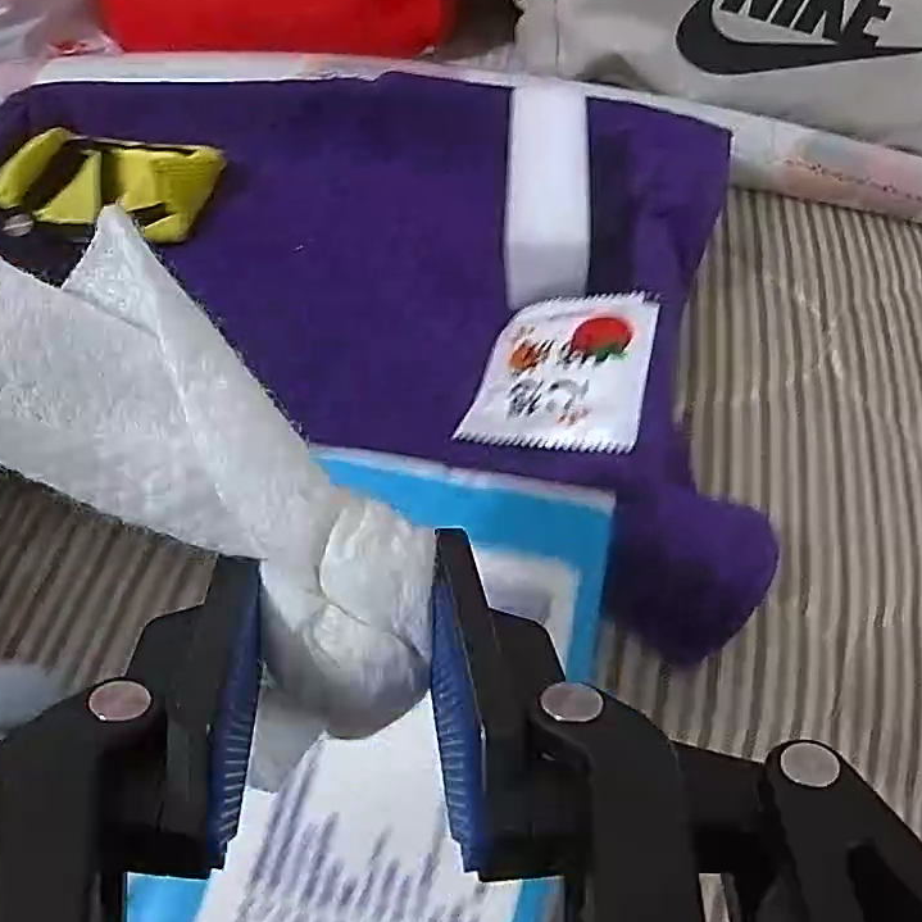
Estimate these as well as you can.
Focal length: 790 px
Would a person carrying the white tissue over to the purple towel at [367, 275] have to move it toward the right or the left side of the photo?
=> right
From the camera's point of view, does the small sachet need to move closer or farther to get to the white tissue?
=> closer
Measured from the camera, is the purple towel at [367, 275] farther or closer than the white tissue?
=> farther
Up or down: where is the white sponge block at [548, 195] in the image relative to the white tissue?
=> up
